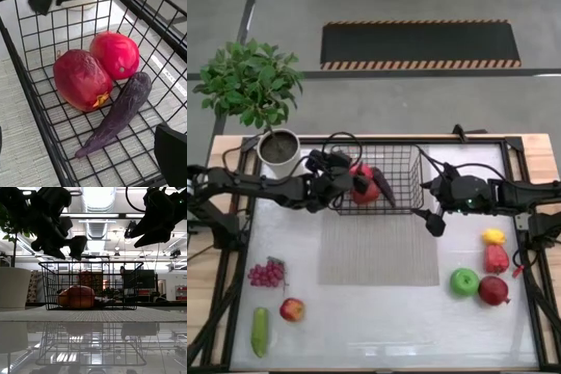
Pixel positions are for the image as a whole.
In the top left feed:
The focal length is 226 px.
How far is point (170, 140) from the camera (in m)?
0.092
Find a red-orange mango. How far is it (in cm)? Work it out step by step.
Position in the image: (81, 79)
Opposite edges: (62, 55), (100, 105)
Size in the image = √((100 - 62)² + (105 - 55)²) = 63 px
Real size ≈ 8.6 cm
Distance from the camera = focal length × real size / size in the image = 226 × 8.6 / 63 = 30.9 cm
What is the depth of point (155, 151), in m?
0.106
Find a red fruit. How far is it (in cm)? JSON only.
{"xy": [115, 53], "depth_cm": 31.2}
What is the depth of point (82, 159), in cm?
28.6
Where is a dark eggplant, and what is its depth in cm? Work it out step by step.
Position in the image: (118, 114)
Opposite edges: (108, 113), (125, 126)
Size in the image = √((125 - 108)² + (126 - 113)²) = 21 px
Real size ≈ 2.9 cm
Distance from the camera = focal length × real size / size in the image = 226 × 2.9 / 21 = 31.2 cm
